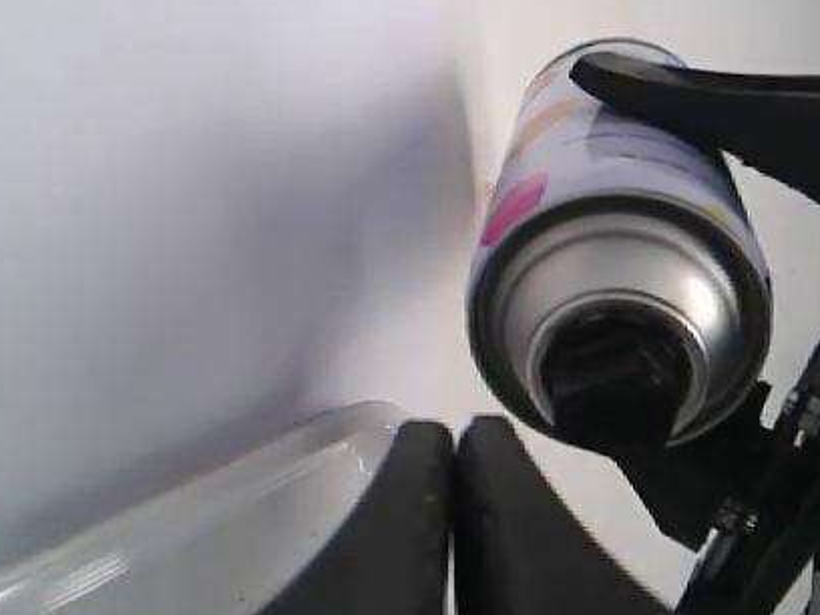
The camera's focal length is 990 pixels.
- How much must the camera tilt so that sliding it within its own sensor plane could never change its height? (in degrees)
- 54 degrees
